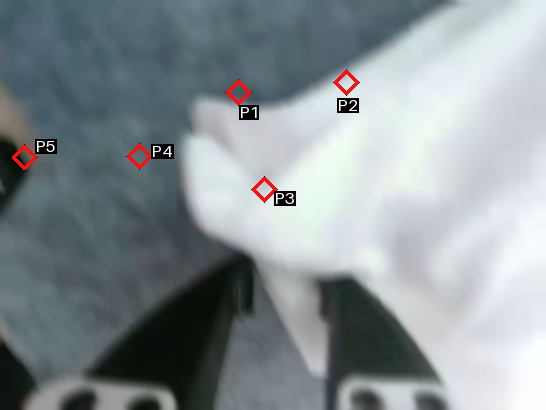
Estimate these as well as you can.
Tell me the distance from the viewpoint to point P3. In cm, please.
~10.3 centimetres
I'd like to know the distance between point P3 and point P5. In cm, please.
~6.5 centimetres
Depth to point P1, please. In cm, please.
~8.8 centimetres
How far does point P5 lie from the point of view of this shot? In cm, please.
~10.3 centimetres
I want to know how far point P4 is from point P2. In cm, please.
~5.5 centimetres
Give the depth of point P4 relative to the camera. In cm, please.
~10.0 centimetres
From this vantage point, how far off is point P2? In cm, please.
~8.5 centimetres
